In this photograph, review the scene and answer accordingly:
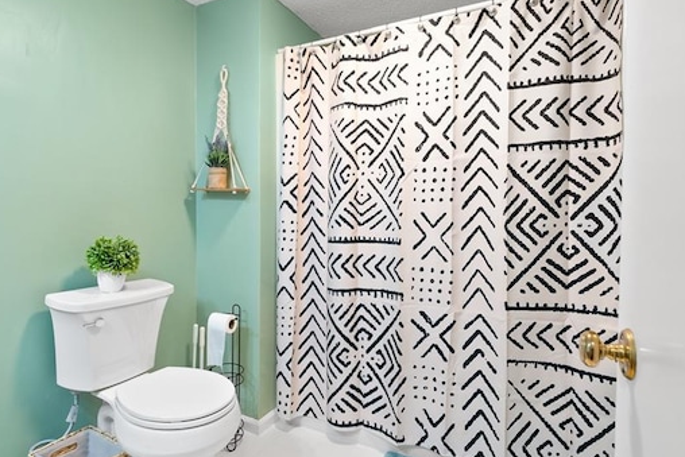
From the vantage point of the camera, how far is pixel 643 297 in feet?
2.00

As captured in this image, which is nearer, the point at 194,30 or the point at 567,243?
the point at 567,243

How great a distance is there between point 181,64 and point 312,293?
1406 millimetres

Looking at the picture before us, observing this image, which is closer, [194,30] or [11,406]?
[11,406]

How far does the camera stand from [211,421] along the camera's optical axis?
4.47 ft

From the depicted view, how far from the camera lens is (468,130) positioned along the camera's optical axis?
5.50ft

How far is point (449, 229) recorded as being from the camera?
1.73 meters

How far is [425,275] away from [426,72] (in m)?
0.89

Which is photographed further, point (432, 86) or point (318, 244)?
point (318, 244)

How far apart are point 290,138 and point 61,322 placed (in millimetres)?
1274

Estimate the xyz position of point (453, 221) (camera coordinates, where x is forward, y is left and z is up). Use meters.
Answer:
(1.72, -0.47, 0.03)

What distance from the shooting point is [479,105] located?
1651 mm

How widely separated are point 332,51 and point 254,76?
42 centimetres

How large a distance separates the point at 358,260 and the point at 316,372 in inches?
25.0

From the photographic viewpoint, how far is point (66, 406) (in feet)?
5.54

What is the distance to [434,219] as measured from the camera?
1751 millimetres

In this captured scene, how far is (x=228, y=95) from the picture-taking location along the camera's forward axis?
207cm

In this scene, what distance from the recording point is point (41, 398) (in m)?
1.59

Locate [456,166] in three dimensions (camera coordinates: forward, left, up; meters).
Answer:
(1.71, -0.48, 0.27)

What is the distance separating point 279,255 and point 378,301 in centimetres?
57

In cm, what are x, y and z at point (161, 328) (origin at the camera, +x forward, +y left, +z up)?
(206, 93, -51)
